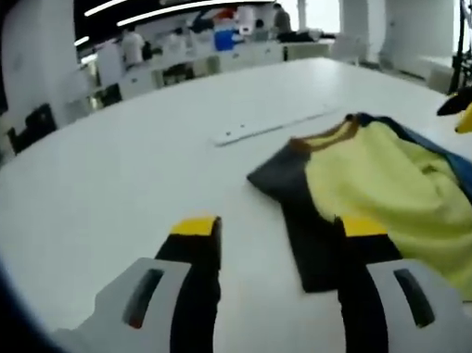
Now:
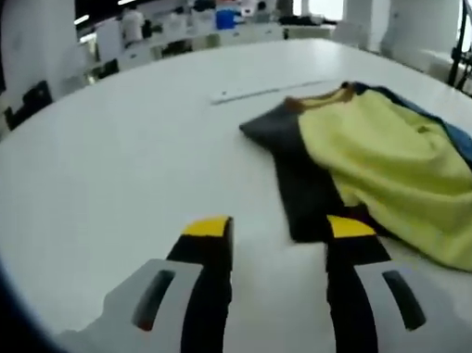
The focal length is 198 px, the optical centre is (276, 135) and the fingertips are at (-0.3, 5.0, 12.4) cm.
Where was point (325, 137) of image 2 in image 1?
[332, 186]
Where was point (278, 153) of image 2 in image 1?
[287, 207]
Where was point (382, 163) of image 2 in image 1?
[389, 214]
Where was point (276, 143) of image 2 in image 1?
[284, 193]
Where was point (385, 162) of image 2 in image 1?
[392, 213]
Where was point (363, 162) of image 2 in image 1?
[370, 213]
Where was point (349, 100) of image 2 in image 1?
[354, 136]
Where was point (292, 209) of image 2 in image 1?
[303, 265]
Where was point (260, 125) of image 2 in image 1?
[267, 173]
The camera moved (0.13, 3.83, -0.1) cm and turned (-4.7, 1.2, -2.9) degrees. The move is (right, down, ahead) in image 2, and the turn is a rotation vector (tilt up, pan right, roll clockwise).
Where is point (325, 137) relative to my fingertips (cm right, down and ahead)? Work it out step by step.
In image 1: (332, 186)
Lens distortion: too large to triangulate
Depth by eye ≈ 18.7 cm
Right of the camera ≈ 4.8 cm
Down from the camera ≈ 0.2 cm
From the fingertips = (right, down, depth) − fingertips = (4.8, 0.2, 18.7) − (-0.3, 5.0, 12.4) = (5.1, -4.8, 6.3) cm
Is that point where the fingertips would close? no
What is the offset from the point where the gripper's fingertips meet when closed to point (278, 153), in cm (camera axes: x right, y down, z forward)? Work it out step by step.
In image 1: (287, 207)
Lens distortion: too large to triangulate
Depth by eye ≈ 19.7 cm
Right of the camera = (x − centre x) × depth / focal length = (278 − 276) × 19.7 / 198 = 0.2 cm
Down from the camera = (y − centre y) × depth / focal length = (153 − 135) × 19.7 / 198 = 1.8 cm
From the fingertips = (right, down, depth) − fingertips = (0.2, 1.8, 19.7) − (-0.3, 5.0, 12.4) = (0.5, -3.2, 7.3) cm
Is that point where the fingertips would close? no
